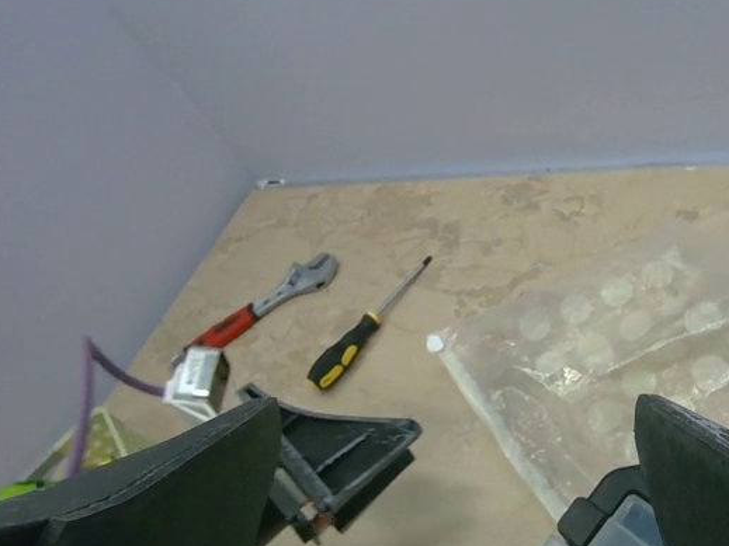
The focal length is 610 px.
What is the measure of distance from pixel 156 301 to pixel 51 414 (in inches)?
7.80

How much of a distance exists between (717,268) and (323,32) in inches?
20.11

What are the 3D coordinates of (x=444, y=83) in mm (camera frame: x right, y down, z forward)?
(95, -223, 705)

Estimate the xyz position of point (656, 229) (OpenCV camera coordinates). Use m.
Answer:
(0.297, -0.044, 0.583)

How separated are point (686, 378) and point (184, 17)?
29.10 inches

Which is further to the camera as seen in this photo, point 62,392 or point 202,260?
point 202,260

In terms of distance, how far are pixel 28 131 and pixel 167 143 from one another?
0.615 feet

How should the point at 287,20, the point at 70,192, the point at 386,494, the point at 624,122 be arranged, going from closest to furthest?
the point at 386,494 < the point at 624,122 < the point at 287,20 < the point at 70,192

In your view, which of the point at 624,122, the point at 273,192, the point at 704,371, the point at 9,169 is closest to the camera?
the point at 704,371

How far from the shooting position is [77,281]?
2.872ft

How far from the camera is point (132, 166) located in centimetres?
92.1

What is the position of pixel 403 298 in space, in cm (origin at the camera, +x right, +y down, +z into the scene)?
(4.8, 2.9, 71.0)

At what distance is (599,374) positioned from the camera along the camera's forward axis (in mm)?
523

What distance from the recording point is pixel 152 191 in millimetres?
944

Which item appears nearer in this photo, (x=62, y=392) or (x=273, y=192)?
(x=62, y=392)

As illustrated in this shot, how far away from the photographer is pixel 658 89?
57.4 cm

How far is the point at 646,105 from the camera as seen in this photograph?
59.7 centimetres

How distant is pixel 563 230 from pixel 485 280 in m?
0.10

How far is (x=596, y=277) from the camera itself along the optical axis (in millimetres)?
587

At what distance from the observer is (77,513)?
79 mm

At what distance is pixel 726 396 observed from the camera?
1.478 feet

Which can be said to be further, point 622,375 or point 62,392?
point 62,392

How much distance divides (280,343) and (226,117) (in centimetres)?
39.2
